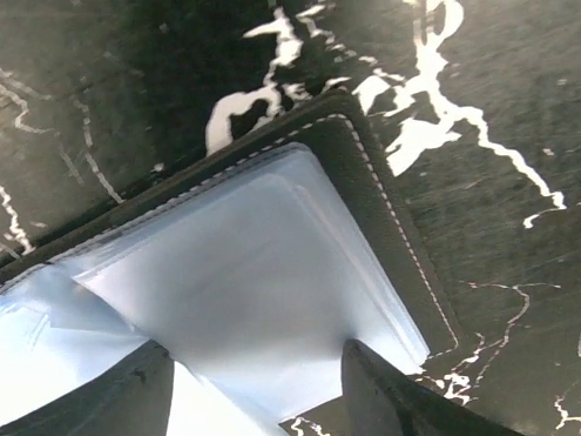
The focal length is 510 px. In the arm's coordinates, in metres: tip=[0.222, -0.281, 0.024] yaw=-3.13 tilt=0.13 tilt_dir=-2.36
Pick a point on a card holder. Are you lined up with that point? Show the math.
Card holder: at (256, 263)
Where the gripper would land: (254, 347)
Offset right in the image ≈ 0.001 m
Offset up in the image ≈ 0.035 m
Image right, in the arm's axes = (cos(yaw), sin(yaw)) = (cos(-3.13), sin(-3.13)) = (-1.000, -0.012)
Image up, in the arm's axes = (-sin(yaw), cos(yaw)) = (0.012, -1.000)
Move = offset right · image right + offset up · image up = 0.001 · (-1.000, -0.012) + 0.035 · (0.012, -1.000) = (-0.001, -0.035) m
Goal = tip + move = (0.222, -0.281) + (-0.001, -0.035) = (0.221, -0.316) m
Distance to move = √((-0.001)² + (-0.035)²) = 0.035 m
Lined up (within 0.02 m)? 0.035 ≥ 0.02, so no
